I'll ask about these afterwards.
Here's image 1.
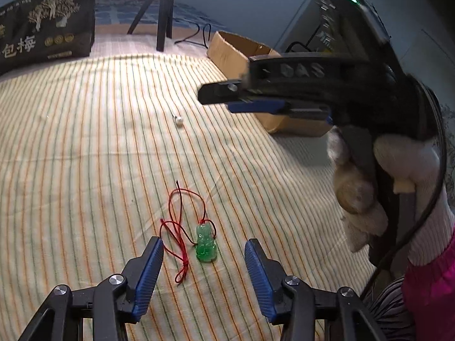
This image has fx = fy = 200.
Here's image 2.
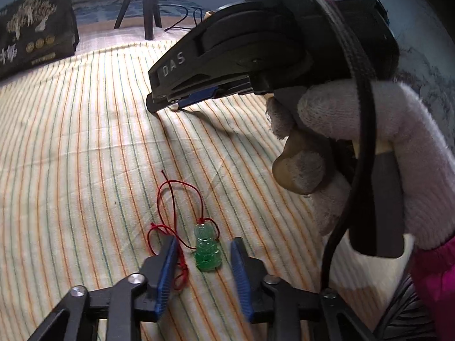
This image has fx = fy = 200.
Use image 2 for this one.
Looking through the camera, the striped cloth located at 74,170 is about 13 centimetres away.
